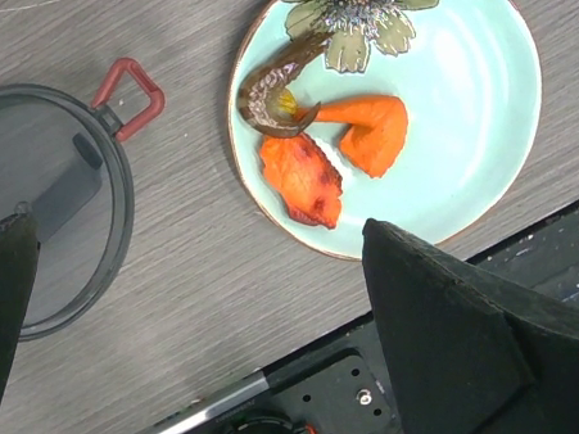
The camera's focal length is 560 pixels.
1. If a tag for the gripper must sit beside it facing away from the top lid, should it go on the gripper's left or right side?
right
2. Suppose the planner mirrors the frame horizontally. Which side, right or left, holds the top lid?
right
